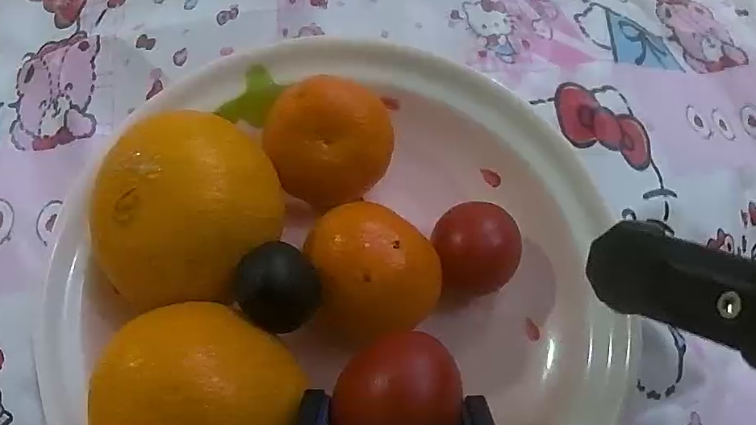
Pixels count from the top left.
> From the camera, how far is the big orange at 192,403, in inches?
4.1 inches
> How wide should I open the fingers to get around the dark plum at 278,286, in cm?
2.4 centimetres
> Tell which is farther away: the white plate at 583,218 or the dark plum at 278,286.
the white plate
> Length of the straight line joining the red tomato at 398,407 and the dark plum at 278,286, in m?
0.043 metres
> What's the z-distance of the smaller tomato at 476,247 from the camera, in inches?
6.1 inches
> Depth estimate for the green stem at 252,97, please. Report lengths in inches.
6.7 inches
